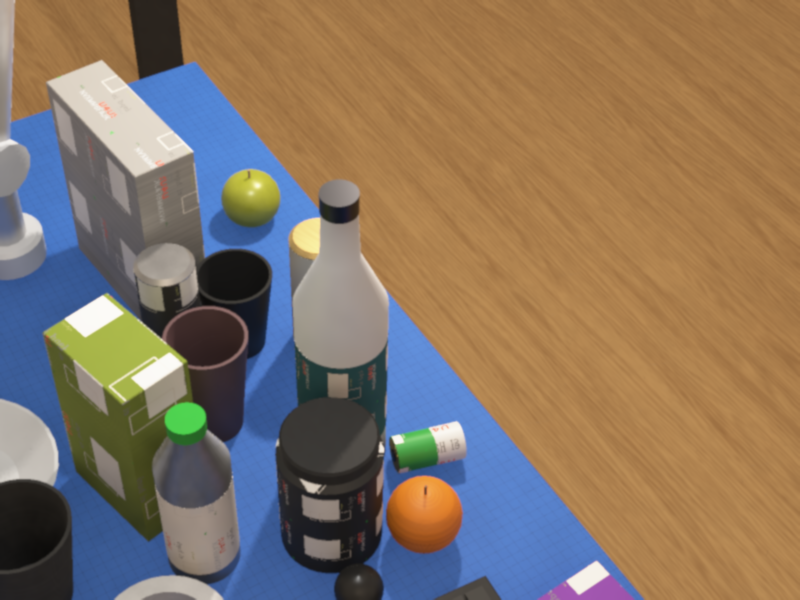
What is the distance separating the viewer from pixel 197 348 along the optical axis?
4.011 feet

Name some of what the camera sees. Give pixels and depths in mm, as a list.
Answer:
- box (116, 403): 1043 mm

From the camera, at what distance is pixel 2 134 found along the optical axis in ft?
4.185

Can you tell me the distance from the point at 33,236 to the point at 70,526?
0.402 m

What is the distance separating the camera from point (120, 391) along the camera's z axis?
3.424ft

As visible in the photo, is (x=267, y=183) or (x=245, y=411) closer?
(x=245, y=411)

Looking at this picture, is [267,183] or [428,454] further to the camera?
[267,183]

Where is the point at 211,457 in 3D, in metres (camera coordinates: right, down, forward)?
(-0.141, 0.118, 1.048)

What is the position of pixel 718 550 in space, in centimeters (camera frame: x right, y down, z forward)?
(50.2, 39.5, 220.3)

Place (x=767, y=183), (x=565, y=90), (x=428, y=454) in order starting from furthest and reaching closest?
(x=565, y=90), (x=767, y=183), (x=428, y=454)

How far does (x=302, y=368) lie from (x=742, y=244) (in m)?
1.736

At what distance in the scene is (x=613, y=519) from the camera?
2.240m

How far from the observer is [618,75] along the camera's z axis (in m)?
3.055

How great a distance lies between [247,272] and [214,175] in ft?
0.740

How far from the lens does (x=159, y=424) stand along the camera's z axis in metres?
1.084

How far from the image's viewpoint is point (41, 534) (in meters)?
1.122

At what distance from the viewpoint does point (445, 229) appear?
106.41 inches

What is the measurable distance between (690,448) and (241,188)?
3.942 feet
